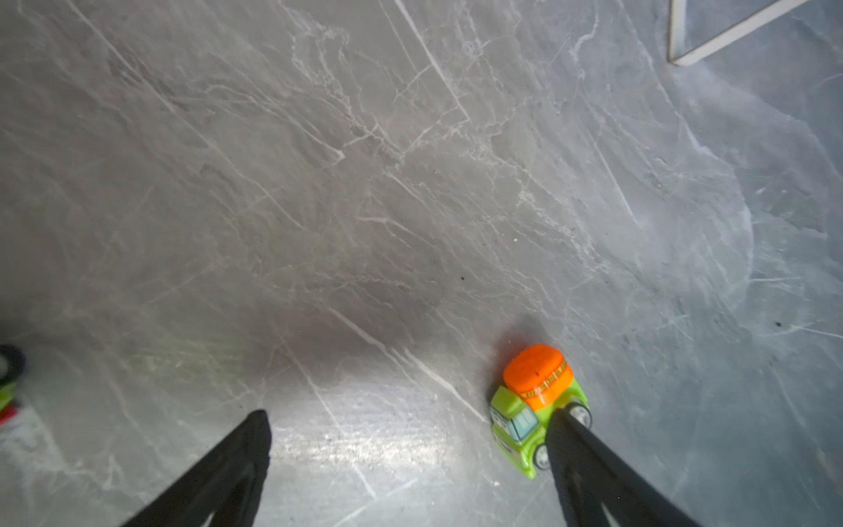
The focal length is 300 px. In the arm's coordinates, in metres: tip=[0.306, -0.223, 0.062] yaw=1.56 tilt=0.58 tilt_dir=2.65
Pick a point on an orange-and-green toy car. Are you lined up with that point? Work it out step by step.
Orange-and-green toy car: pixel (542, 388)
Spot straight below the gripper: (378, 376)
Error right in the picture ~ 0.073 m
Error up in the picture ~ -0.005 m
Picture right, in the arm's axes = (cos(yaw), sin(yaw)) = (cos(1.56), sin(1.56)) = (0.011, 1.000)
Picture up, in the arm's axes = (-sin(yaw), cos(yaw)) = (-1.000, 0.011)
Move = error right * picture right + error up * picture up = 0.073 * (0.011, 1.000) + (-0.005) * (-1.000, 0.011) = (0.006, 0.073) m
New position = tip + move = (0.306, -0.223) + (0.006, 0.073) = (0.312, -0.150) m
Distance to move = sqrt(0.006**2 + 0.073**2) = 0.073 m
Lined up (within 0.02 m)? 0.073 >= 0.02, so no
